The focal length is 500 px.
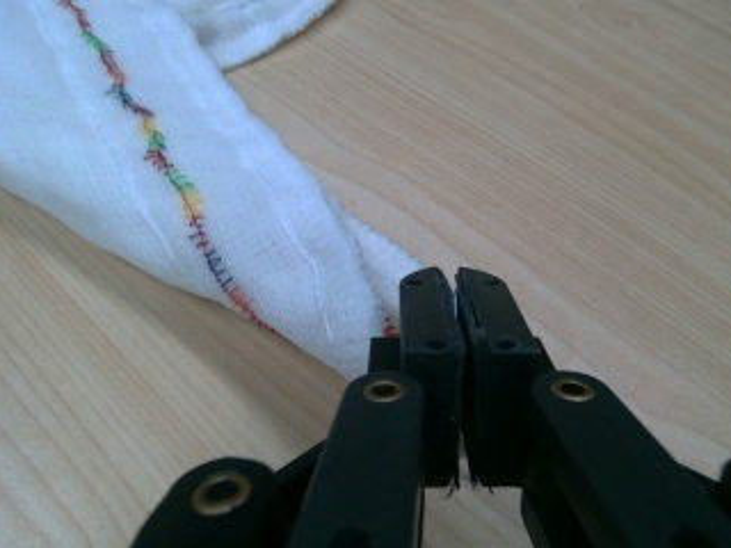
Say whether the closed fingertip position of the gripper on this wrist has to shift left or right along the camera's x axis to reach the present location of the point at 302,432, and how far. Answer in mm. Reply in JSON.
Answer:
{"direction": "left", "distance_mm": 35}

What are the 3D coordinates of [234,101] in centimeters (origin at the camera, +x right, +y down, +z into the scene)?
(-4.5, -6.0, 17.8)

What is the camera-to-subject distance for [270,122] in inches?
7.37

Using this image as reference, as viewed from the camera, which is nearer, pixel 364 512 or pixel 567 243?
pixel 364 512

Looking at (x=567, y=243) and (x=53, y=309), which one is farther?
(x=567, y=243)

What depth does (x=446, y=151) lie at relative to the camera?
0.608 feet

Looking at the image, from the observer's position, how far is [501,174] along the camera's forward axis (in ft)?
0.593

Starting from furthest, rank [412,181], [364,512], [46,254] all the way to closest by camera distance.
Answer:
[412,181]
[46,254]
[364,512]

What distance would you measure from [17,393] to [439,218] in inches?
5.09

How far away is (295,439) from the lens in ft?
0.430

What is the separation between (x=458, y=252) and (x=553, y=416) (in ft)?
0.343

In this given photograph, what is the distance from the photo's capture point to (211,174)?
152 millimetres

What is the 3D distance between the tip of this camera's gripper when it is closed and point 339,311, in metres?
0.027

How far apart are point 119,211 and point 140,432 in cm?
6.3

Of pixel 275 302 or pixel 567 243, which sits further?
pixel 567 243

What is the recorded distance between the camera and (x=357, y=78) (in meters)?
0.203

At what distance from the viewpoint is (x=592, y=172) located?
0.184 m

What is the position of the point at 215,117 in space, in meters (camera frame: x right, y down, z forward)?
(-0.050, -0.053, 0.173)

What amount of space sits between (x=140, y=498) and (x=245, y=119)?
119 mm

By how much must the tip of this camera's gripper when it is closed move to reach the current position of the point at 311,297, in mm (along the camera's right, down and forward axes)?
(-31, -1, 12)

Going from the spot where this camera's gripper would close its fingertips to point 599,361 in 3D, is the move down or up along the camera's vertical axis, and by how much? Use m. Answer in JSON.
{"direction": "down", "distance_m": 0.020}

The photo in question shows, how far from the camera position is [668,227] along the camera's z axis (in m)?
0.173

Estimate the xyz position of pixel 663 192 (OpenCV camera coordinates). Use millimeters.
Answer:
(115, -31, 181)

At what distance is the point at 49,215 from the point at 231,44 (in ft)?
0.316

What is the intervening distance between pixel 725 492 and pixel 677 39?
0.257 metres

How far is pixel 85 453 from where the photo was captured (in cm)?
12.7

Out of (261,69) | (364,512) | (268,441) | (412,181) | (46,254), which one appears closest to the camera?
(364,512)
